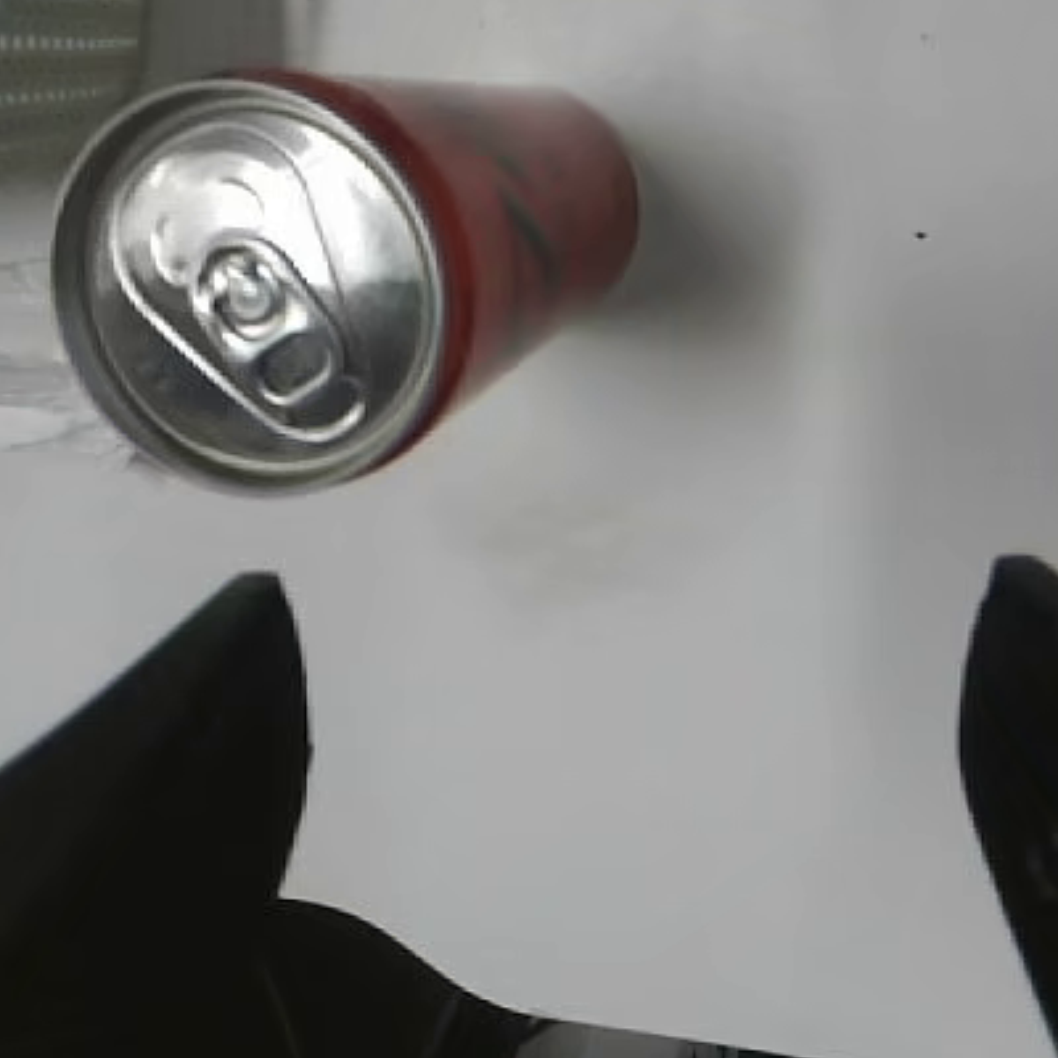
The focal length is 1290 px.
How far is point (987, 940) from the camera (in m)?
0.33
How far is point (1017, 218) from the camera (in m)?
0.29
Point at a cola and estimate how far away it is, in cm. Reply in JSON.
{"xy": [316, 268], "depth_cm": 16.8}
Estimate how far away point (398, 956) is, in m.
0.36
